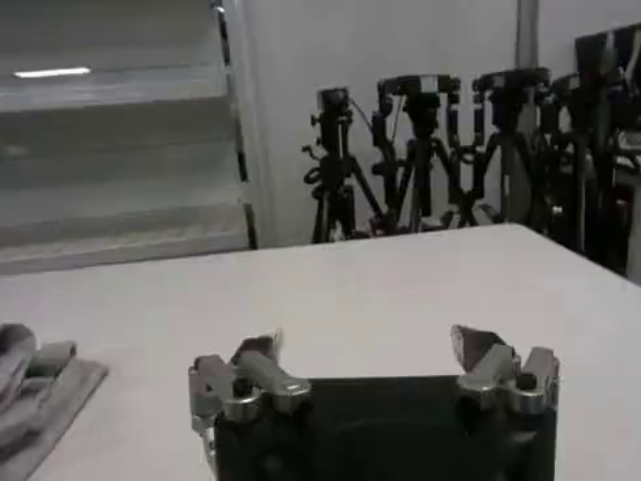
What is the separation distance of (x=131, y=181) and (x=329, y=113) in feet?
2.28

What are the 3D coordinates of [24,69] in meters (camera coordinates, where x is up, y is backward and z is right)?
(0.499, -1.353, -0.866)

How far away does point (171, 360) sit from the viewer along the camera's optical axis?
0.42 meters

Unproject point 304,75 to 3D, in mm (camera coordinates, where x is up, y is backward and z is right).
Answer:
(593, -1576, -53)

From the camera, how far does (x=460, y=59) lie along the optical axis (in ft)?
5.39

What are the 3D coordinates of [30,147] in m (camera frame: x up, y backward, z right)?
(0.278, -1.374, -0.864)

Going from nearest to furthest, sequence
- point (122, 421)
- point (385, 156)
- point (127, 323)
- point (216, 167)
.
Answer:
point (122, 421) < point (127, 323) < point (385, 156) < point (216, 167)

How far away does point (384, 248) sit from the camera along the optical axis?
26.53 inches

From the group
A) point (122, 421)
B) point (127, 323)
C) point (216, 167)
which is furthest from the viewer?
point (216, 167)

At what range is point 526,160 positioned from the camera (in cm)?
127.4

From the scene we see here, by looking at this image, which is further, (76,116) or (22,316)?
(76,116)

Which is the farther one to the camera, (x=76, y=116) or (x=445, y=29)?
(x=445, y=29)

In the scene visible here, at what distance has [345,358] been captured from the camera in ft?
1.28

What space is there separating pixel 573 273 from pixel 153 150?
126.7 cm

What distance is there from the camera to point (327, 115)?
45.91 inches

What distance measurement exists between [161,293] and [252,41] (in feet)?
3.91

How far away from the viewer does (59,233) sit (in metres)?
1.31

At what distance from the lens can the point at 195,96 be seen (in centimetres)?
106.2

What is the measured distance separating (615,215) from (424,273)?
100.2 centimetres

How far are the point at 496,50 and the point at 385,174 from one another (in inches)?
34.58

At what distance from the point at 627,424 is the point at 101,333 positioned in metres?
0.50

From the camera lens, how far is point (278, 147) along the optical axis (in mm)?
1607

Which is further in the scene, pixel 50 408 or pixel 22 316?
pixel 22 316
